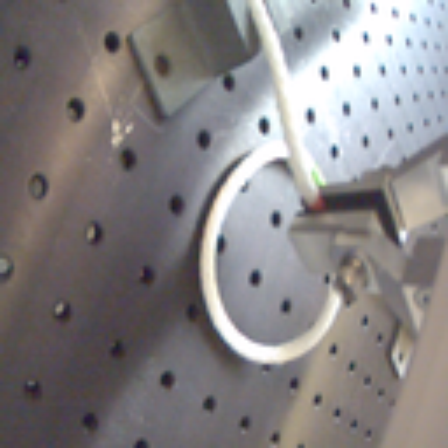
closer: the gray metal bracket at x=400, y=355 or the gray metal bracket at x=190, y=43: the gray metal bracket at x=190, y=43
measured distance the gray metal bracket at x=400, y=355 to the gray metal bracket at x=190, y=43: 0.232 m
